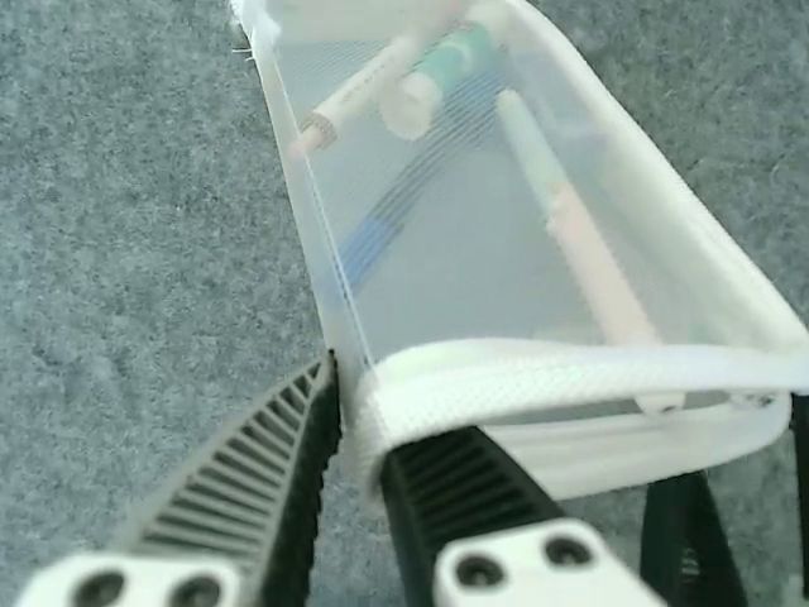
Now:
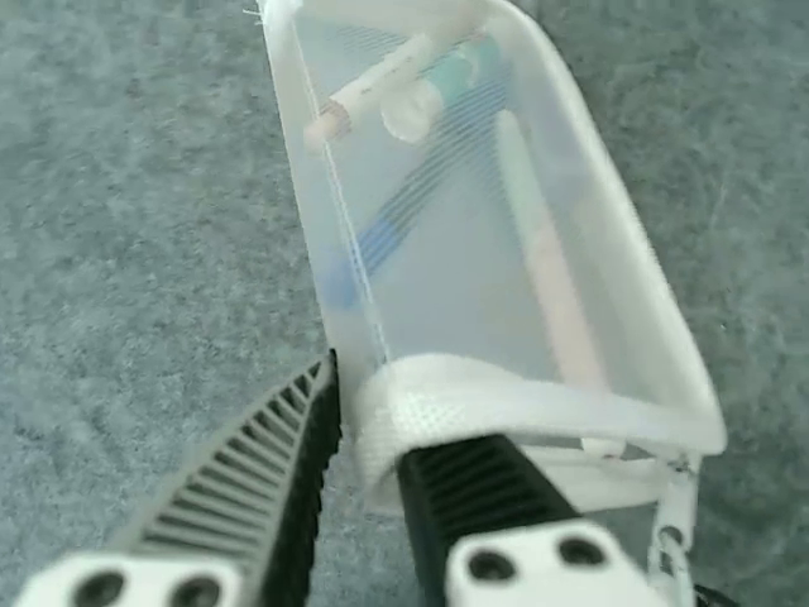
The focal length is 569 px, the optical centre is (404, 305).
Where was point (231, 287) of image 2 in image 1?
[290, 266]
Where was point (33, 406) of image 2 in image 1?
[59, 330]
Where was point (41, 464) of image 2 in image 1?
[51, 390]
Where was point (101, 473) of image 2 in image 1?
[110, 415]
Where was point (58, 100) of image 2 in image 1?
[171, 36]
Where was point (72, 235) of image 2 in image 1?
[148, 172]
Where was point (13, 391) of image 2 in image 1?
[43, 310]
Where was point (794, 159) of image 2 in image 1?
out of view
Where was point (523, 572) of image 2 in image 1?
on the gripper
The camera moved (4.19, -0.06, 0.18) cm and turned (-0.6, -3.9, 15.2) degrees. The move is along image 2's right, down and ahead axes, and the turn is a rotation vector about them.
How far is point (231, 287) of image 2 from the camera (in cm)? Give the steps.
Match in image 1: (290, 266)
Lens distortion: small
Without the rotation = (290, 266) rotated by (0.6, 3.9, -15.2) degrees = (322, 286)
Parallax in x = 322 - 231 = 91 px
Pixels from centre = 322 - 404 = -82 px
Depth = (focal length · move right - pixels from centre · move ahead) / parallax = (569 · 4.19 - (-82) · 0.18) / 91 = (2384.11 - (-14.76)) / 91 = 2398.87 / 91 = 26.4 cm
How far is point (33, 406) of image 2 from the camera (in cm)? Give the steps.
Match in image 1: (59, 330)
Lens distortion: small
Without the rotation = (59, 330) rotated by (0.6, 3.9, -15.2) degrees = (127, 404)
Parallax in x = 127 - 33 = 94 px
Pixels from centre = 127 - 404 = -277 px
Depth = (focal length · move right - pixels from centre · move ahead) / parallax = (569 · 4.19 - (-277) · 0.18) / 94 = (2384.11 - (-49.86)) / 94 = 2433.97 / 94 = 25.9 cm
